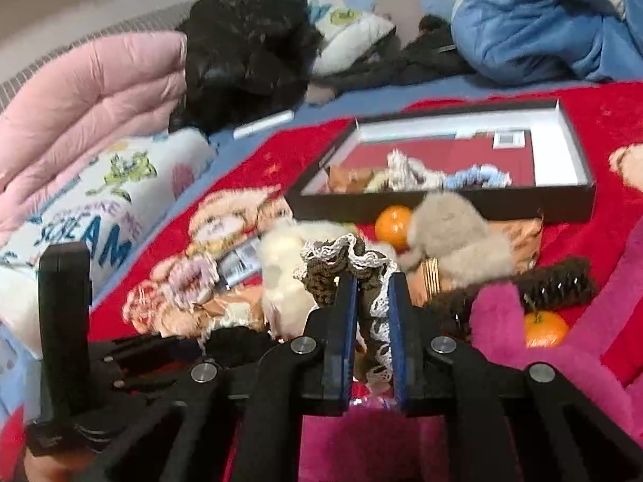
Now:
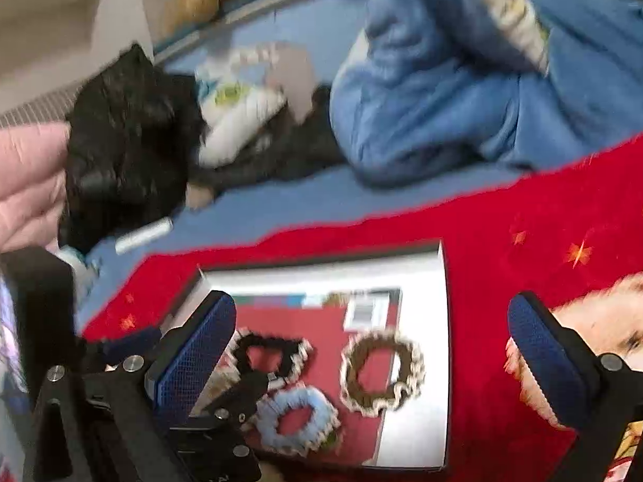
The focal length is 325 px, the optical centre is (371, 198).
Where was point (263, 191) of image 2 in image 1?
[383, 91]
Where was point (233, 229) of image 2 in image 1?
[363, 112]
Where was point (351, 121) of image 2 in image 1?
[474, 32]
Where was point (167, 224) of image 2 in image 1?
[289, 114]
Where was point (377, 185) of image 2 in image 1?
[491, 84]
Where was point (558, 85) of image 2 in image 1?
[632, 25]
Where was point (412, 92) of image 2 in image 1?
[522, 16]
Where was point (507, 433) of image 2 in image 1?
[620, 197]
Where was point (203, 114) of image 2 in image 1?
[320, 29]
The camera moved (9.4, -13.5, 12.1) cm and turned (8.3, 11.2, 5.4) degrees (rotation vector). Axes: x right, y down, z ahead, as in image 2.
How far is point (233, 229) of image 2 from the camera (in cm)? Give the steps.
In image 1: (363, 112)
Lens distortion: too large to triangulate
Estimated depth: about 56.6 cm
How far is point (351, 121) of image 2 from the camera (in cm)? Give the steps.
In image 1: (474, 32)
Lens distortion: too large to triangulate
Estimated depth: about 52.4 cm
